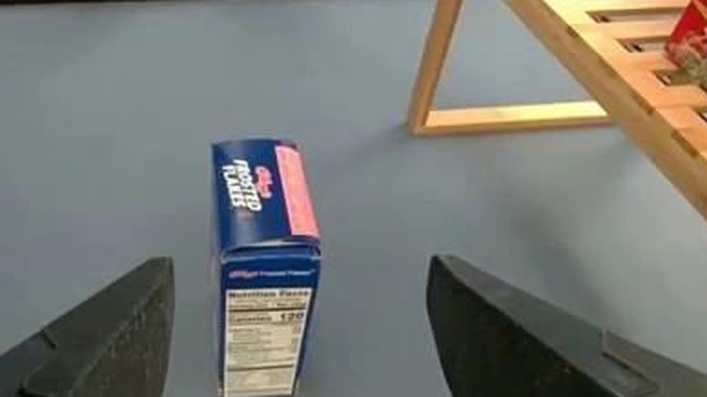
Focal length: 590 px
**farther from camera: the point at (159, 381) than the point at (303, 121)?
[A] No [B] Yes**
[A]

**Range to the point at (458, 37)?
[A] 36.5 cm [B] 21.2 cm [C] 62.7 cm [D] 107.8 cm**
[C]

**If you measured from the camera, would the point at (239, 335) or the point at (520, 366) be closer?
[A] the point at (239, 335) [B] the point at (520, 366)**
[B]

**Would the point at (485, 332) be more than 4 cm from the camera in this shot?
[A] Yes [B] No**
[A]

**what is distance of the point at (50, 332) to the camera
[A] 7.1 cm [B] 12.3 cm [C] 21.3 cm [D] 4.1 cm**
[A]

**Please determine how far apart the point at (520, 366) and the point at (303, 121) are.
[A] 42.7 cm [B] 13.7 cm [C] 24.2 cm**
[A]

